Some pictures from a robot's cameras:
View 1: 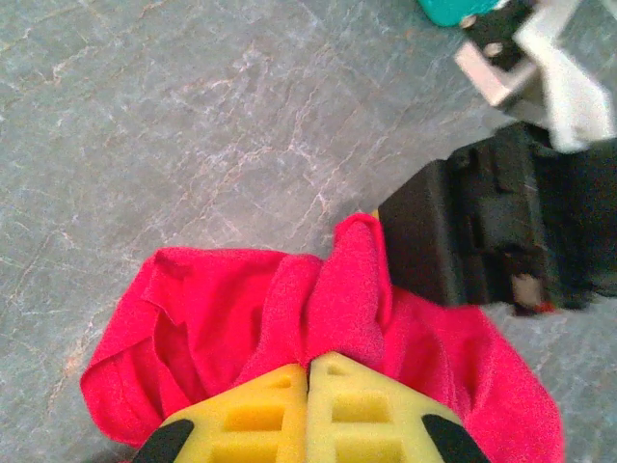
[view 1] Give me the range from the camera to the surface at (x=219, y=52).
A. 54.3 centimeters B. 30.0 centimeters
B. 30.0 centimeters
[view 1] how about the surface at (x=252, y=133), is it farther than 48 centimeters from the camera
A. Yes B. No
B. No
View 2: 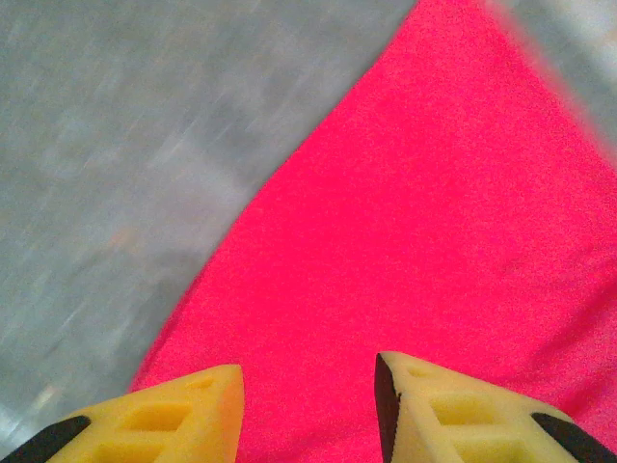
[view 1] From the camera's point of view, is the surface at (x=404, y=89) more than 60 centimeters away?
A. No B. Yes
A. No
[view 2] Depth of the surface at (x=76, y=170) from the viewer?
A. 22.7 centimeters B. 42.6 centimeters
A. 22.7 centimeters
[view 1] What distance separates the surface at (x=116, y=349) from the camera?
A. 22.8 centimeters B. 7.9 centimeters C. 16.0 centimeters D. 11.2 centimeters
A. 22.8 centimeters
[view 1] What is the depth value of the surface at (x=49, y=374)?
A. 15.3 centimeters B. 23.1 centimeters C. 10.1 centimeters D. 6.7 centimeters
B. 23.1 centimeters
